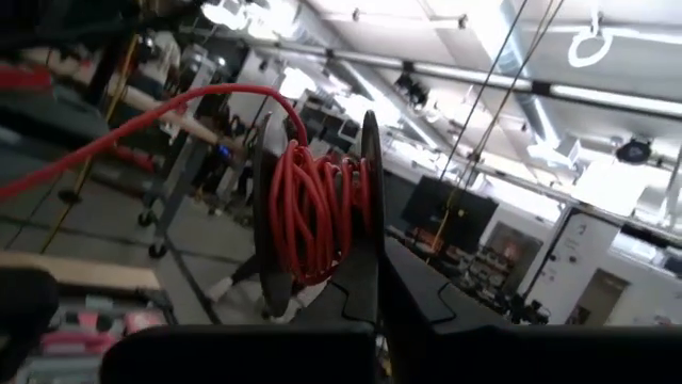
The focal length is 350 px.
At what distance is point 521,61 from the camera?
295.1 cm

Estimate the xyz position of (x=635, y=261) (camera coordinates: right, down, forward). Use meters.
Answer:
(3.275, 0.762, 3.844)

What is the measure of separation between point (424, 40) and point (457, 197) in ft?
7.28

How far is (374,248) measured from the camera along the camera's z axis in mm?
95

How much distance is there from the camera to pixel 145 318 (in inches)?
23.68

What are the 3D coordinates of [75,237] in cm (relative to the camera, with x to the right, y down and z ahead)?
(-170.0, 27.4, 216.4)

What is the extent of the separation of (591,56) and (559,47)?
0.879 feet

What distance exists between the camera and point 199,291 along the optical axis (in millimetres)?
2369

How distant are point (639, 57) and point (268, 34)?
4.23 metres

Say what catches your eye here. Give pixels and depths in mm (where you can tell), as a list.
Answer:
- small black spool [314,213]: 111 mm
- free strand [127,127]

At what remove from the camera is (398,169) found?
17.515 feet

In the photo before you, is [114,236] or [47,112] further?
[114,236]

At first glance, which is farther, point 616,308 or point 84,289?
point 616,308

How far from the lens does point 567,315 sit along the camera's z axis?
3790 mm

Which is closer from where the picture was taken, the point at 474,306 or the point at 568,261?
the point at 474,306

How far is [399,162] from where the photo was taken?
5.34 meters

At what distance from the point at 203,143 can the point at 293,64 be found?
10.593ft

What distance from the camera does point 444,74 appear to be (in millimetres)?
2900
